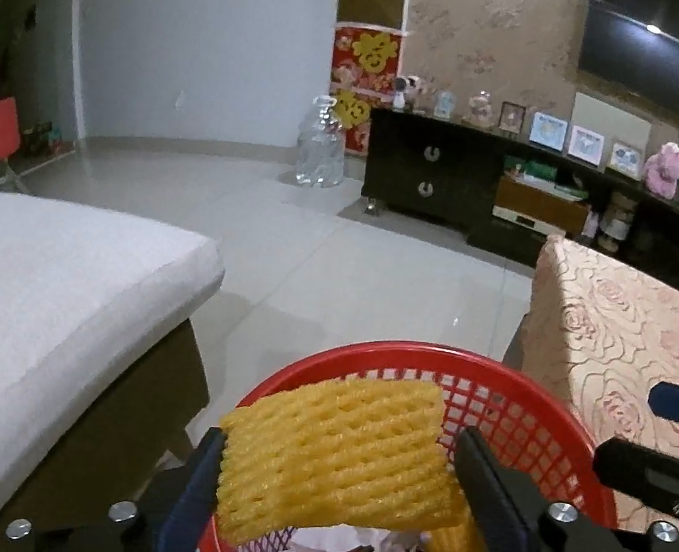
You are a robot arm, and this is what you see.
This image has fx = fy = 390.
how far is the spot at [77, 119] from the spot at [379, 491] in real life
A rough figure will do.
approx. 148 in
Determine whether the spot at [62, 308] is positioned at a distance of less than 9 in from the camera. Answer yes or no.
no
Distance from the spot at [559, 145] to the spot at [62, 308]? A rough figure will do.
approx. 57 in
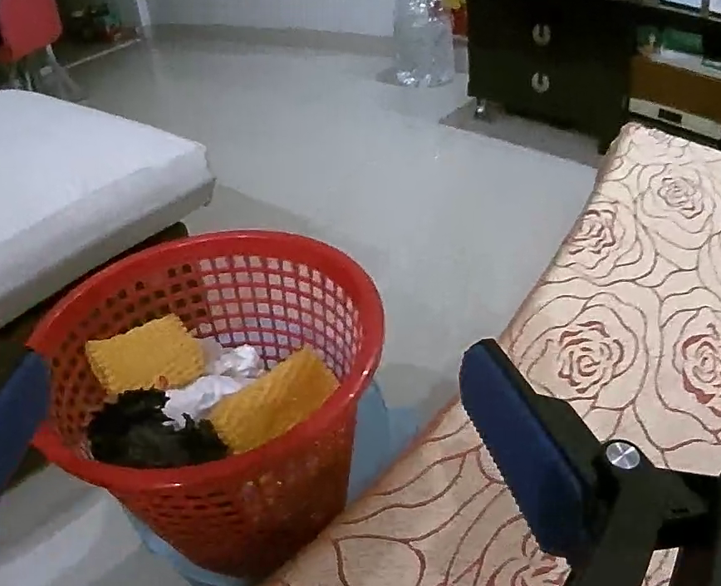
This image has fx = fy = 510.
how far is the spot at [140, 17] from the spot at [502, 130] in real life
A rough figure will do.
approx. 118 in
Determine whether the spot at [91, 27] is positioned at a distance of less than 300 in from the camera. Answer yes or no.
yes
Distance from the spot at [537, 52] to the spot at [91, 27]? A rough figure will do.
approx. 144 in
